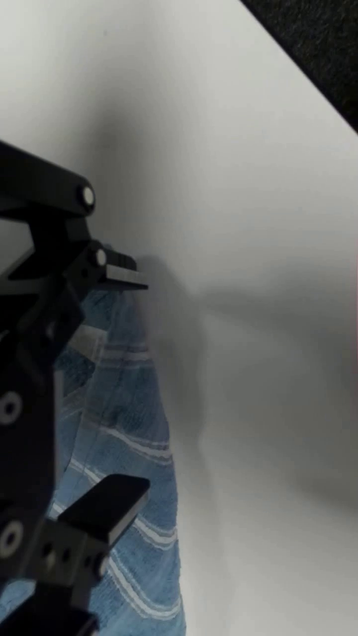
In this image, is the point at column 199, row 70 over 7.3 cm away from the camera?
yes
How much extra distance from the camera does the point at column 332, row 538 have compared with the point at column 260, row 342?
Depth difference is 3.7 cm.
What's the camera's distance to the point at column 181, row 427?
Around 21.1 cm.
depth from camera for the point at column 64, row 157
Approximately 16.7 cm.
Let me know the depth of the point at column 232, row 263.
The depth is 16.6 cm.
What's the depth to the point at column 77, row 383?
About 21.0 cm.
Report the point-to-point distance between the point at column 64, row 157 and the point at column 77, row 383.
About 12.7 cm apart.
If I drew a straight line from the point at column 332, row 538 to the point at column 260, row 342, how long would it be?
Around 14.3 cm, point to point.
